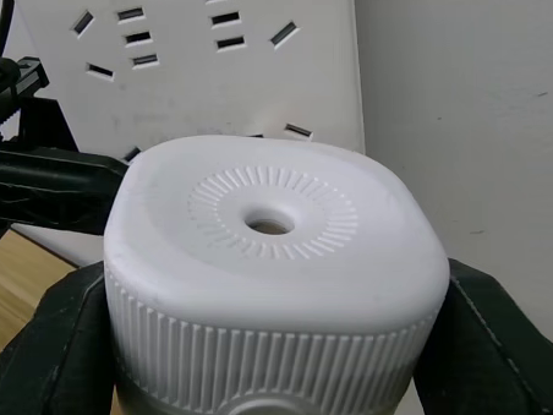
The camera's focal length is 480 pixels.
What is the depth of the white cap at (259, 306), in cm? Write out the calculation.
Physical span ≈ 5.0 cm
Edge pixels: (109, 300), (436, 314)
Apparent span = √((436 - 109)² + (314 - 300)²) = 327 px
Depth = focal length × physical span / apparent span = 480 × 5.0 / 327 = 7.3 cm
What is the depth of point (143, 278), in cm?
6.8
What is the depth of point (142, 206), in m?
0.081
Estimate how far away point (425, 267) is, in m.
0.074
